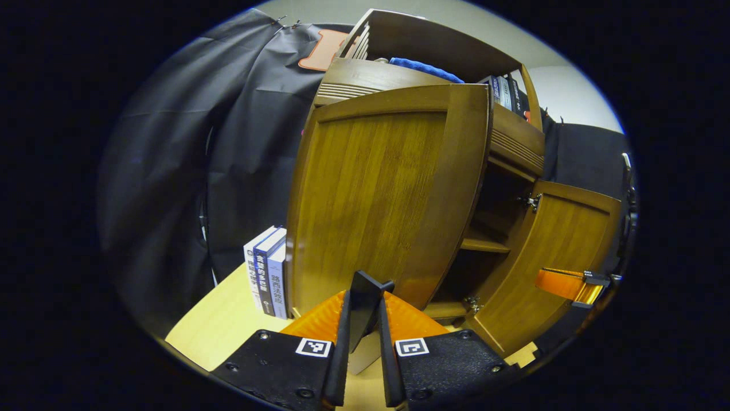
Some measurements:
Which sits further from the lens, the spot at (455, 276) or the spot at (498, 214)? The spot at (455, 276)
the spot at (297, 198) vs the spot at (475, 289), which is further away The spot at (475, 289)
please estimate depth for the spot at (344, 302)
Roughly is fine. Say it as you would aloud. Eleven centimetres
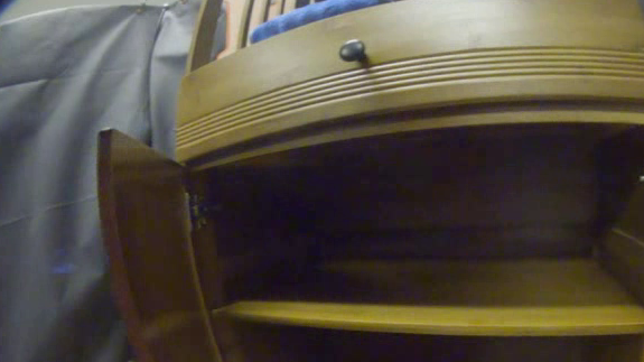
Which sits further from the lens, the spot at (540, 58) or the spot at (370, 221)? The spot at (370, 221)
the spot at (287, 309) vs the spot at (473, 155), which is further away The spot at (473, 155)
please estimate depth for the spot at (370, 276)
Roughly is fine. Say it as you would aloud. Fifty-two centimetres
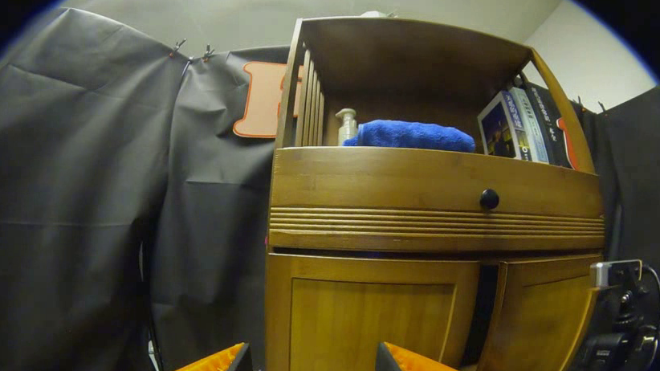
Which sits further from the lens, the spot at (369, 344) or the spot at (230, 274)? The spot at (230, 274)
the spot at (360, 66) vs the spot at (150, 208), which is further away The spot at (360, 66)
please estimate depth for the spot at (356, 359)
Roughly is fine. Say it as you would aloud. Twenty-six centimetres
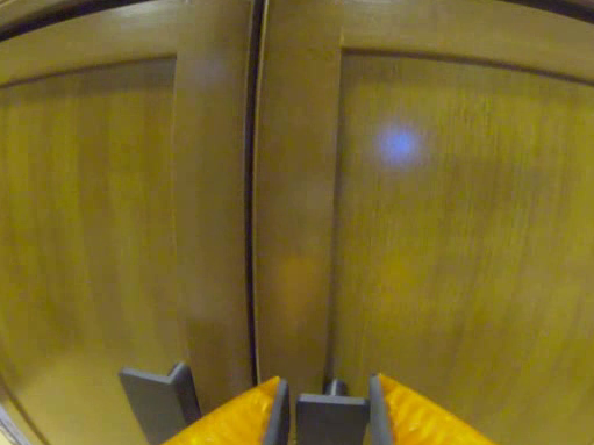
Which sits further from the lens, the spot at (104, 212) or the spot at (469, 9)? The spot at (104, 212)
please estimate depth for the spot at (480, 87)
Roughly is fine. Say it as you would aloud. Twelve centimetres
